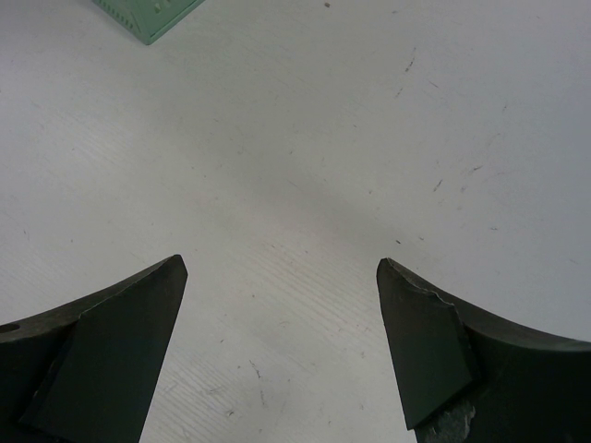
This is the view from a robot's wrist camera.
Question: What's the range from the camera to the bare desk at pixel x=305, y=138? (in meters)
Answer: 0.343 m

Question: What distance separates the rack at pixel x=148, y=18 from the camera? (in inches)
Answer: 13.6 in

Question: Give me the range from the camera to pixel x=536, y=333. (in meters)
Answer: 0.077 m

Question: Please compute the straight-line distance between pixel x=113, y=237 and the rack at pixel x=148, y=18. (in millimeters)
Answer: 213 mm

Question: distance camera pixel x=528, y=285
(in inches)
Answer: 12.5 in

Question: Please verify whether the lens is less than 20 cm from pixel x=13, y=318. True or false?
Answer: False

